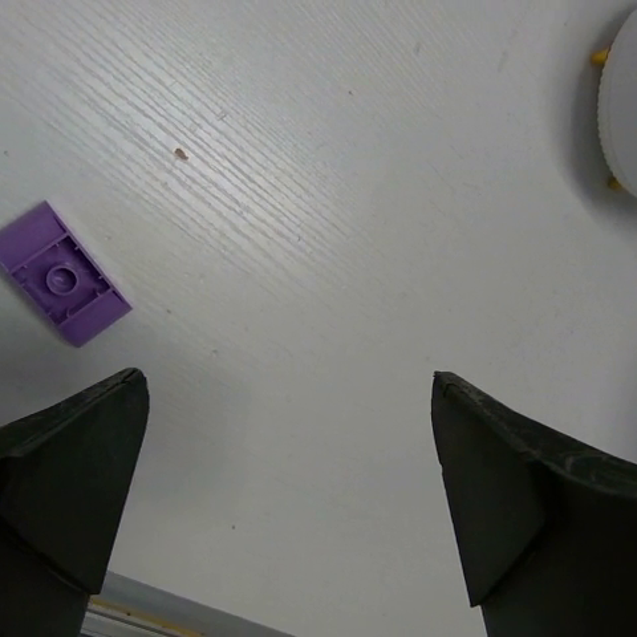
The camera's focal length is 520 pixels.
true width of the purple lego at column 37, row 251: 31 millimetres
